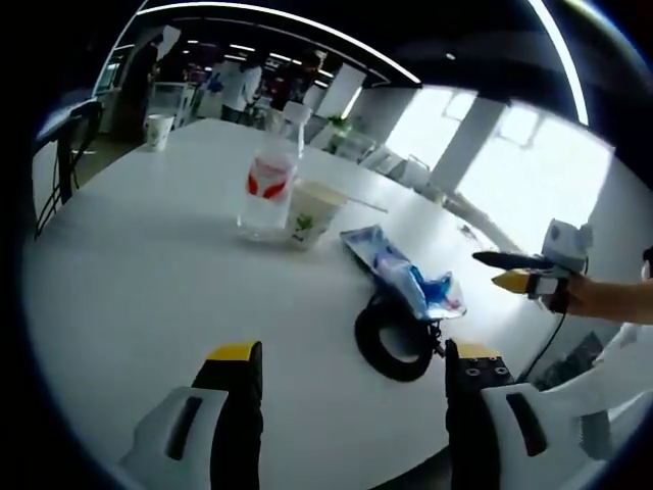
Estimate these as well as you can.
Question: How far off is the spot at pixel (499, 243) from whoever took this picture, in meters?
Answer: 2.066 m

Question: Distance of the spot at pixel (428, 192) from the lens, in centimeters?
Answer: 233.5 cm

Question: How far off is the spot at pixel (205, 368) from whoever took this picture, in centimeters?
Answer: 6.6 cm

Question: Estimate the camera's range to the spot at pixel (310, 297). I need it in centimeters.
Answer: 24.0 cm

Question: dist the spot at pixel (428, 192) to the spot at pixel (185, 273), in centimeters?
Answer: 253.2 cm

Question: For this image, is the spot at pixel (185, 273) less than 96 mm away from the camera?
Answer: No

